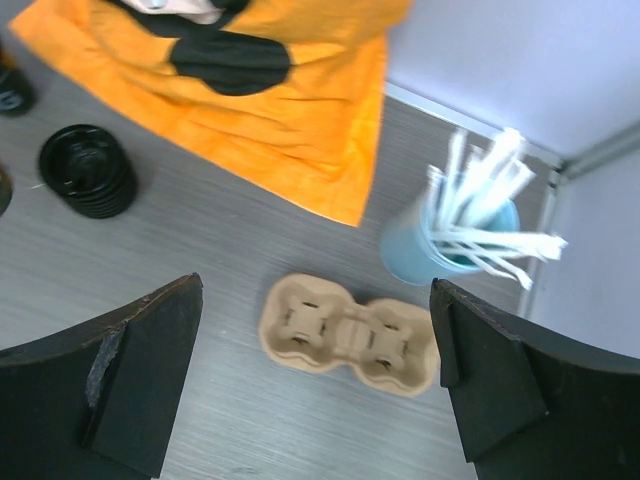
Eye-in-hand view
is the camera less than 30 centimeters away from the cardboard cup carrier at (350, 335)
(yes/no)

No

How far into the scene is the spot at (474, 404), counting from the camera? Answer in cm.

10.6 centimeters

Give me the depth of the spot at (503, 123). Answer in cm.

62.3 centimeters

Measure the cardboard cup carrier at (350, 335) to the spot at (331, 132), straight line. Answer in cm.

26.0 centimeters

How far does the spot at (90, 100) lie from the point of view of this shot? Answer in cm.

53.9 centimeters

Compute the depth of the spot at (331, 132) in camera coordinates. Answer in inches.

20.3 inches

